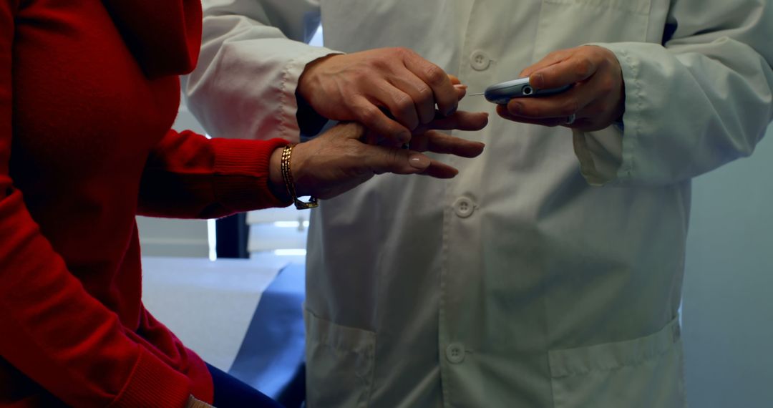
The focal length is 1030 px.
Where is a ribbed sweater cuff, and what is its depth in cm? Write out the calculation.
Pixel: (245, 173)
Opposite edges: (241, 139), (250, 210)
Size in the image = sqrt((250 - 241)**2 + (210 - 139)**2) = 72 px
Physical size ~ 6.3 cm
Distance = focal length * physical size / size in the image = 1030 * 6.3 / 72 = 90.1 cm
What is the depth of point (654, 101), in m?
0.902
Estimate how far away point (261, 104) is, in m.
0.982
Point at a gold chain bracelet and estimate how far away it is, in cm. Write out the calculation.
Pixel: (290, 182)
Opposite edges: (282, 149), (305, 209)
Size in the image = sqrt((305 - 282)**2 + (209 - 149)**2) = 64 px
Physical size ~ 5.6 cm
Distance = focal length * physical size / size in the image = 1030 * 5.6 / 64 = 90.1 cm
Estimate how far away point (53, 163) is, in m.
0.715
